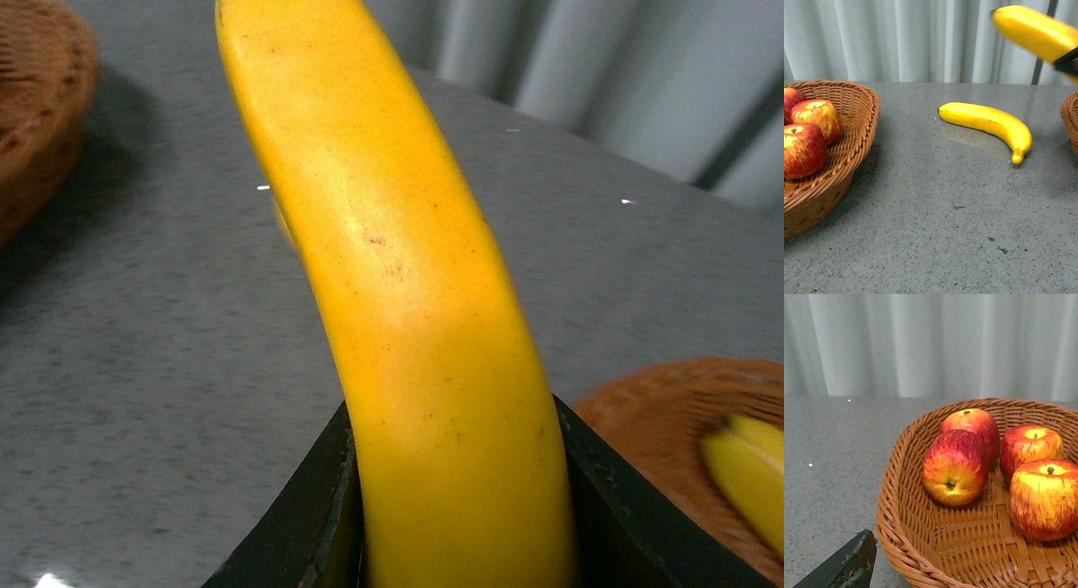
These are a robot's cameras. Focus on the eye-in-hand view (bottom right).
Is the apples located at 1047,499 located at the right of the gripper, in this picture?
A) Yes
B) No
A
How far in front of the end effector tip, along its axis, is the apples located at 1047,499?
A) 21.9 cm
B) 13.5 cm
B
